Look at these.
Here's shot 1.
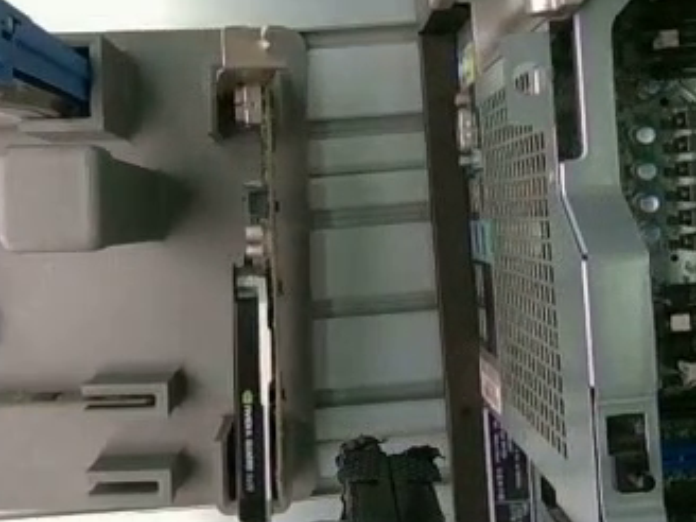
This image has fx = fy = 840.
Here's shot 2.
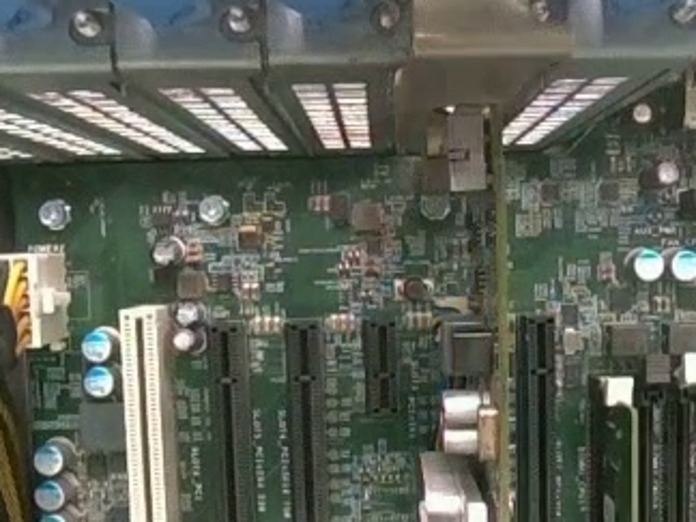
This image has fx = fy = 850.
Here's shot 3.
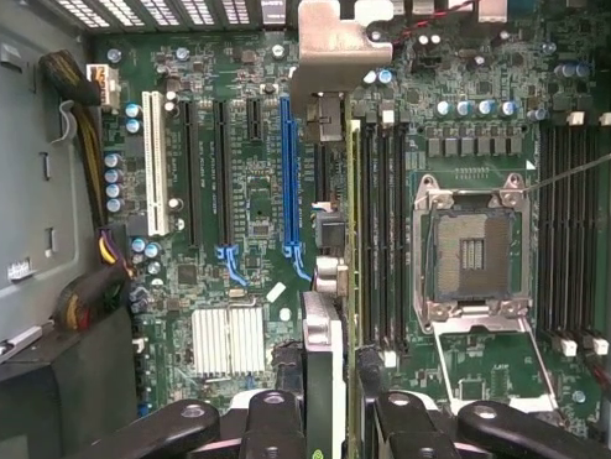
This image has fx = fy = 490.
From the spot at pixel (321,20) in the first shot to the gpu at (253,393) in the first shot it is 6.7 in.
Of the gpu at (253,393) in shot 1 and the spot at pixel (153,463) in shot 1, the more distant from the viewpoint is the spot at pixel (153,463) in shot 1.
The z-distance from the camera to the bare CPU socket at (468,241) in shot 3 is 12.3 in.
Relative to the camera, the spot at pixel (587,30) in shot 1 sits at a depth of 8.4 in.
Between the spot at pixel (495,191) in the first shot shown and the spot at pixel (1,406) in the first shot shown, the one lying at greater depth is the spot at pixel (1,406) in the first shot shown.
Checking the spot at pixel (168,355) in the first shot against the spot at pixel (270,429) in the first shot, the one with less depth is the spot at pixel (270,429) in the first shot.
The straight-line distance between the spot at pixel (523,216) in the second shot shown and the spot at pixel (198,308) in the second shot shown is 3.5 in.
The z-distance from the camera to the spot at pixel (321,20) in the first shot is 14.3 in.
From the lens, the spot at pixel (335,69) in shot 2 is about 4.9 in away.
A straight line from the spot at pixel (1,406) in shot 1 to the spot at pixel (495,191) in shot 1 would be 8.7 in long.
